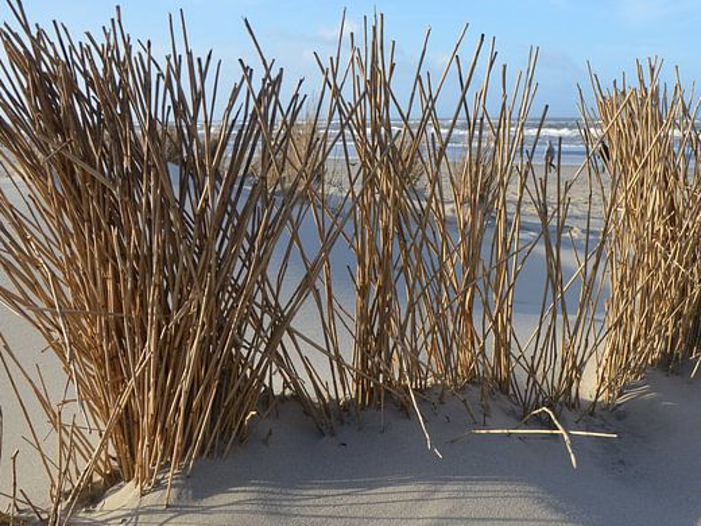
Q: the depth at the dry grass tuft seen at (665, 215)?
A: 3.86 m.
